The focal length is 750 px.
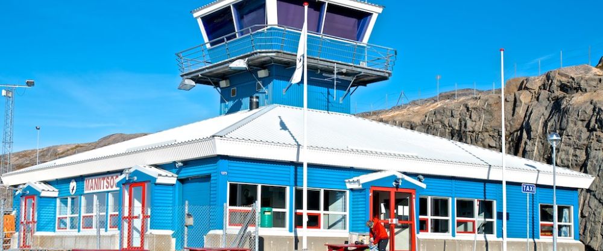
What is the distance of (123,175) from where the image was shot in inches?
1090

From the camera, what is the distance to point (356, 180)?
2723 centimetres

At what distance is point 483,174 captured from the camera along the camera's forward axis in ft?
101

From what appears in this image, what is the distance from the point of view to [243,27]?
1363 inches

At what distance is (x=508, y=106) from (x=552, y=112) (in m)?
6.03

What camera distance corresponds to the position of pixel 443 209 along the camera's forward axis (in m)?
30.3

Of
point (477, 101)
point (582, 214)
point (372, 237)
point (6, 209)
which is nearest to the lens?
point (372, 237)

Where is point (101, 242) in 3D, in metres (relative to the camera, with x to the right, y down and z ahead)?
(-7.59, 4.42, 28.33)

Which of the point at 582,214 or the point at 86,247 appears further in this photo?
the point at 582,214

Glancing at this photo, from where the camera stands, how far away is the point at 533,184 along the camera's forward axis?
28.6m

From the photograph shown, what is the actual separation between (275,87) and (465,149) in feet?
30.4

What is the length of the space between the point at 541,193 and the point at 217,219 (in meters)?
15.8

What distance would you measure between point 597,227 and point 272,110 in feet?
62.5

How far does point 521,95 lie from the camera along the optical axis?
5284 centimetres

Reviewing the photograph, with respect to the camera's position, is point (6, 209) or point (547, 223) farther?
point (6, 209)

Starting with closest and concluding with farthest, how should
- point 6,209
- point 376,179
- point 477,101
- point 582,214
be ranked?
1. point 376,179
2. point 582,214
3. point 6,209
4. point 477,101

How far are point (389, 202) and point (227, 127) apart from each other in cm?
681

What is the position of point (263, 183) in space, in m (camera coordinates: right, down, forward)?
(-1.30, 1.97, 25.34)

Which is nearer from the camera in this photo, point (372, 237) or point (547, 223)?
point (372, 237)

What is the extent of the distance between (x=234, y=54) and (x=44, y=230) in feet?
37.8

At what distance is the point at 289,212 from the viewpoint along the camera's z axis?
26000 mm

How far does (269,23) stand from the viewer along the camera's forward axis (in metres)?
33.0

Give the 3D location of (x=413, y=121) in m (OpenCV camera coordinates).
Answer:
(9.61, -0.34, 63.97)
